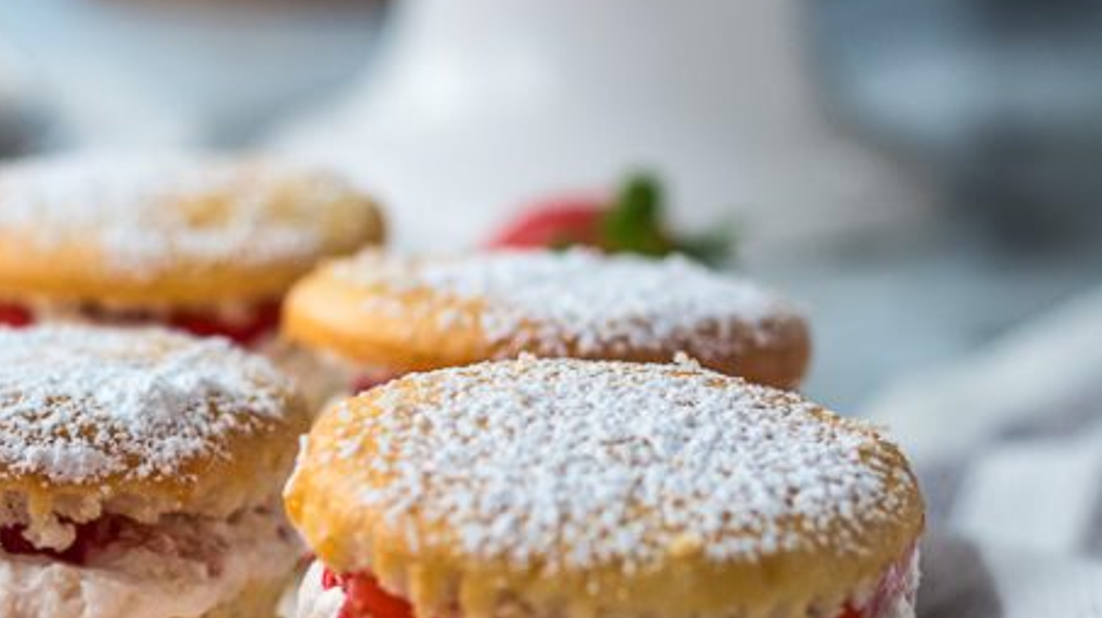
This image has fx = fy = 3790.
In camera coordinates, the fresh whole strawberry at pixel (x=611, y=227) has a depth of 0.64m.
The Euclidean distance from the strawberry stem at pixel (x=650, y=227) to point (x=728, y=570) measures 0.22m.
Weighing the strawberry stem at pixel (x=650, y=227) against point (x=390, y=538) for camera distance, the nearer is point (x=390, y=538).
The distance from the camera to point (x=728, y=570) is 0.43m.
